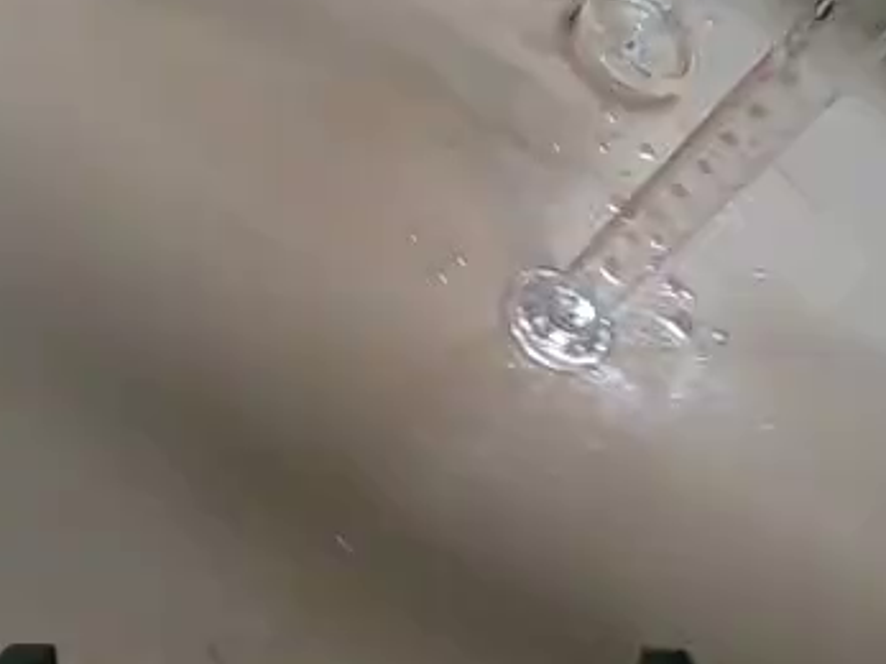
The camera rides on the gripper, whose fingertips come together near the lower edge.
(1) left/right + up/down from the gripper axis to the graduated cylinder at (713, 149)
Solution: It's 12.9 centimeters right and 9.7 centimeters up.
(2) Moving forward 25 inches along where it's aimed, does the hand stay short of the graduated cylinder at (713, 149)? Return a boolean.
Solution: False
